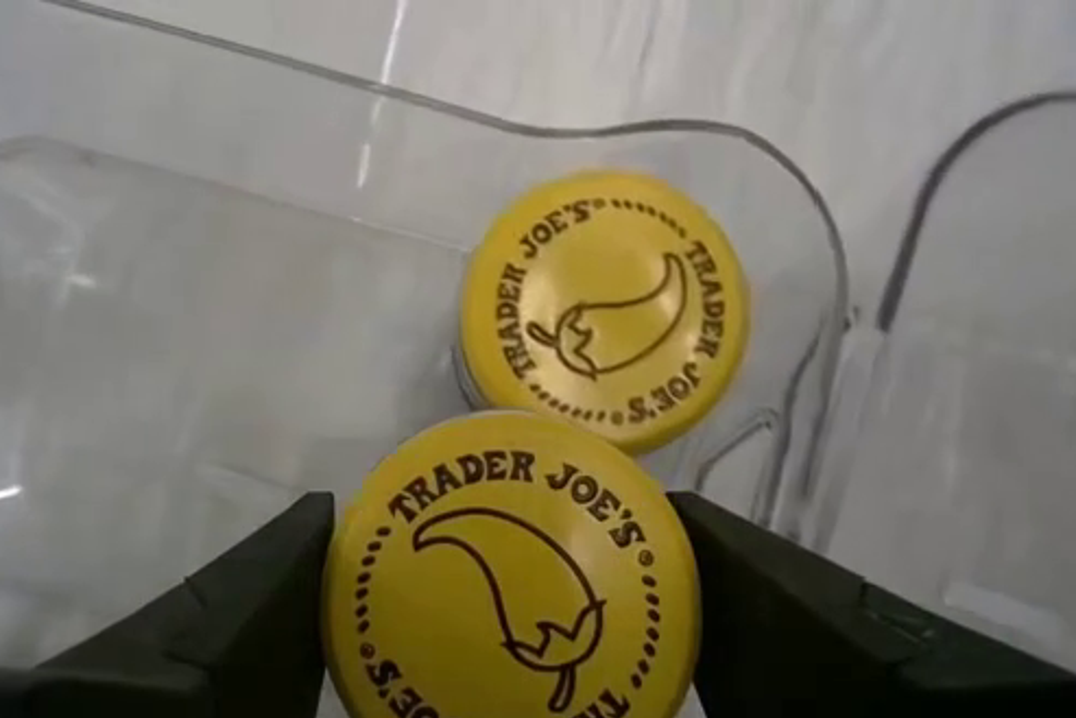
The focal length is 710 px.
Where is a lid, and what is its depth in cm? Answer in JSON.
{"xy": [511, 581], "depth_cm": 8.6}
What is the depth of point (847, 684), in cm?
6.3
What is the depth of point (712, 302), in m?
0.121
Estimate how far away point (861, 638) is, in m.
0.063
